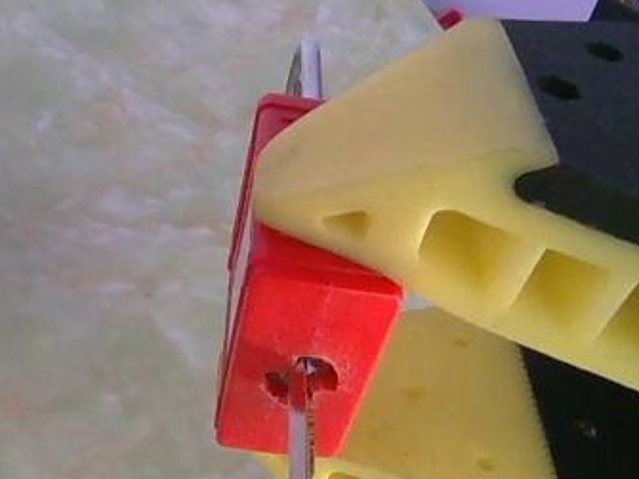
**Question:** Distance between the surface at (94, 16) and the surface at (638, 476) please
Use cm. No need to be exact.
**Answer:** around 51 cm

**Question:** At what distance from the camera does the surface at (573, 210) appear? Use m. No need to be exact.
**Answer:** around 0.08 m

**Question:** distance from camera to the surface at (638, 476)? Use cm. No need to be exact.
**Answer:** around 13 cm

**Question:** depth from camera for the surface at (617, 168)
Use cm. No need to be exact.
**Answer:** around 8 cm

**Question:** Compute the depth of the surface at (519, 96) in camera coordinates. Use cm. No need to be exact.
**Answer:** around 9 cm

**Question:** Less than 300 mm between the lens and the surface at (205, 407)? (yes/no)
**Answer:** no

